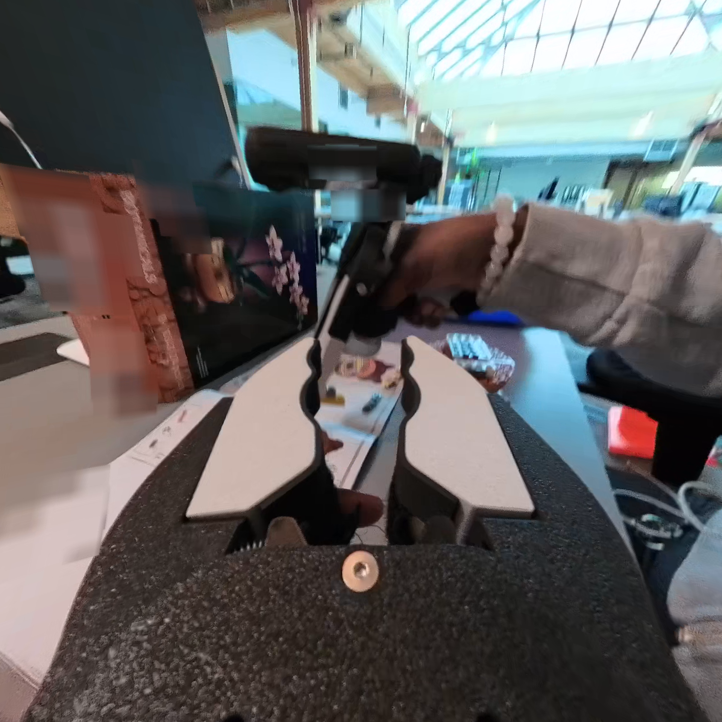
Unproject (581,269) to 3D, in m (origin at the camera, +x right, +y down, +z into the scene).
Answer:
(0.138, -0.057, 0.189)

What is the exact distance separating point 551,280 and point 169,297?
0.304m

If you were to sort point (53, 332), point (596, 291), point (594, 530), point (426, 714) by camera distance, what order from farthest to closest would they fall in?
point (53, 332), point (596, 291), point (594, 530), point (426, 714)

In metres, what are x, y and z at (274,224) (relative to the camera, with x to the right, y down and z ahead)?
(-0.104, -0.164, 0.365)

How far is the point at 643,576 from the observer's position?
0.830 feet

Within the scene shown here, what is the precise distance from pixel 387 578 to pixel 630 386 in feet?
1.499

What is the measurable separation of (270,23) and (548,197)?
4.334 m

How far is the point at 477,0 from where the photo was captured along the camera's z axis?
14.165 feet

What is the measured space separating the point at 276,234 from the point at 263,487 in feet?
1.193

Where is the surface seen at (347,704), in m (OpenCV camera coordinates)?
(-0.002, 0.043, 0.038)

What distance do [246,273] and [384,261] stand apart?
0.707 feet

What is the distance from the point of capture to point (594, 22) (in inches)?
168.57

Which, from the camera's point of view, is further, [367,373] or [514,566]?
[367,373]

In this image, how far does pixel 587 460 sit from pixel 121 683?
0.973 feet

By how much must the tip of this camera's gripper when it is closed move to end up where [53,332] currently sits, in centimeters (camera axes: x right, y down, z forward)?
(-44.7, -3.2, 29.7)

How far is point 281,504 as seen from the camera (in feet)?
0.217

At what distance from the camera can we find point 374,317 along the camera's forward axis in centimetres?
20.8

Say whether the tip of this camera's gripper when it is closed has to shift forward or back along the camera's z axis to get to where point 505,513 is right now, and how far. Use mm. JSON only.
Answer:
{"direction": "back", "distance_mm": 83}

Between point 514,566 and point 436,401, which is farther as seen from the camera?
point 436,401

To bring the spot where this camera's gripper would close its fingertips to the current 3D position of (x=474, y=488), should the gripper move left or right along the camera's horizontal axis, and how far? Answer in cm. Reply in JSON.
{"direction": "right", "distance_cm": 2.5}

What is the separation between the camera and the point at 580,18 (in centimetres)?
428.6

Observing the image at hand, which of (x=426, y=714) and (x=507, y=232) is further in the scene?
(x=507, y=232)

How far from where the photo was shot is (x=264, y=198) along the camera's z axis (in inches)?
13.44

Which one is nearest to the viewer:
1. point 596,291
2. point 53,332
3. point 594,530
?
point 594,530

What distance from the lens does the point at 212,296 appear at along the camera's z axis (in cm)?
31.0

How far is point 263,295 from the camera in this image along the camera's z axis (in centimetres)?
37.4

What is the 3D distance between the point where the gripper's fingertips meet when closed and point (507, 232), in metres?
0.125
